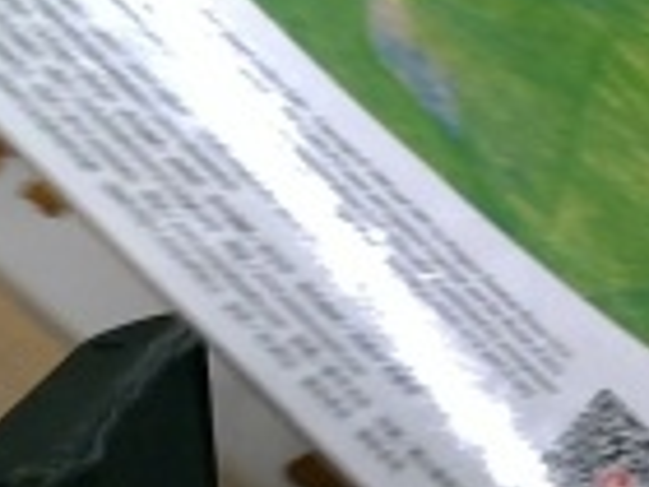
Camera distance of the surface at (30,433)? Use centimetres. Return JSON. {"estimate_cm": 7.3}
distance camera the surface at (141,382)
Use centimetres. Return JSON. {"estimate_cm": 7.8}
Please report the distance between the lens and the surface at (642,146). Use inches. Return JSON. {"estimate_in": 4.5}
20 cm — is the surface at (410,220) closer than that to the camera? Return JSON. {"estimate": true}
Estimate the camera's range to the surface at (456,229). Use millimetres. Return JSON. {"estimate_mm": 106}
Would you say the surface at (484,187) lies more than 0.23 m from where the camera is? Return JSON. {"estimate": false}
